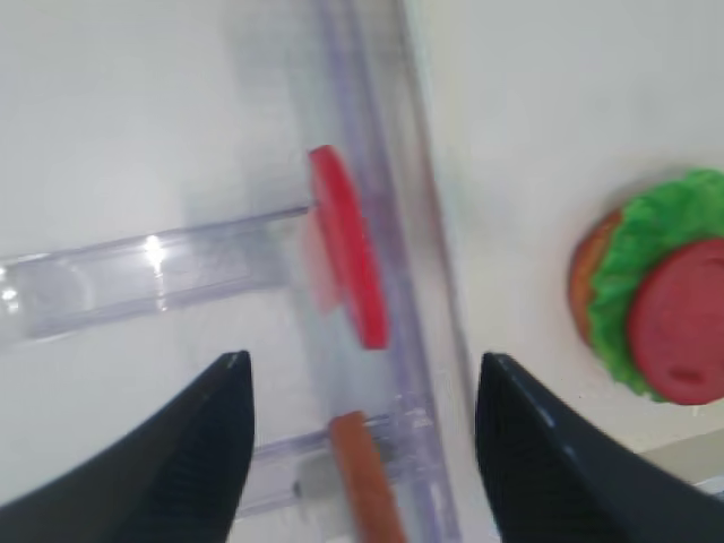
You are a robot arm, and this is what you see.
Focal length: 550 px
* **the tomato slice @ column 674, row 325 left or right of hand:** Right
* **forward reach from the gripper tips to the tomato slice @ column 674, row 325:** 5.0 in
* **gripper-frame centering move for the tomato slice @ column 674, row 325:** Right: 5.8 in, down: 2.4 in
